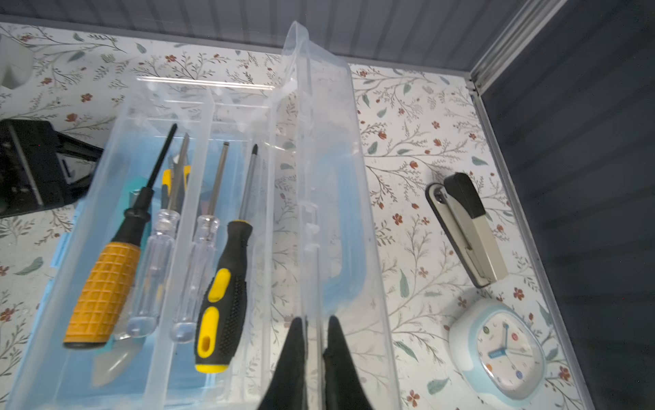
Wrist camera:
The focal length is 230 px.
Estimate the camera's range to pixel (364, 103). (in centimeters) 44.4 cm or so.
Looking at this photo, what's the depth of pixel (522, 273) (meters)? Approximately 0.349 m.
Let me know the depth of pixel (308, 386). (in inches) Pixel (308, 386) sits about 3.0 in away.
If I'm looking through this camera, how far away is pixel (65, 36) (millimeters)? It's 413 mm away.
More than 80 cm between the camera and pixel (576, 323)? no
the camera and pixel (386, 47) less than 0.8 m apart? yes
